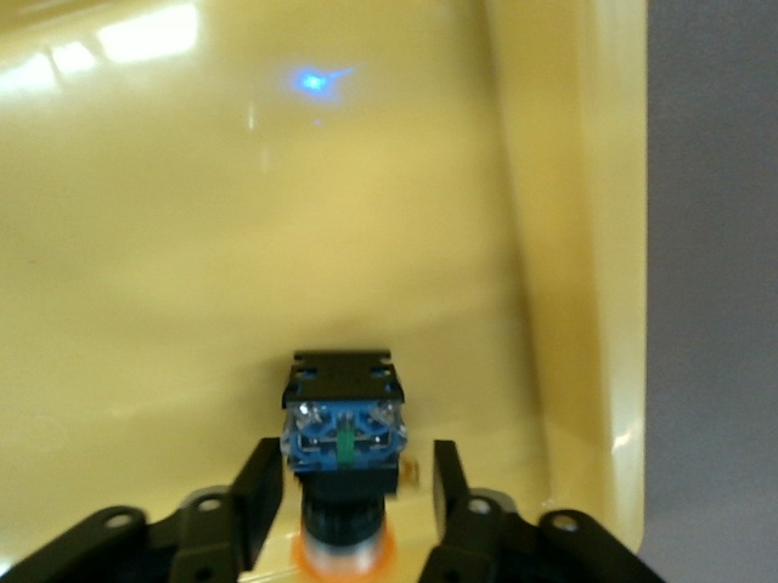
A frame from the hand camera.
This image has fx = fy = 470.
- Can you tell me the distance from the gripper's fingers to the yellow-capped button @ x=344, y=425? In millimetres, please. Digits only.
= 33
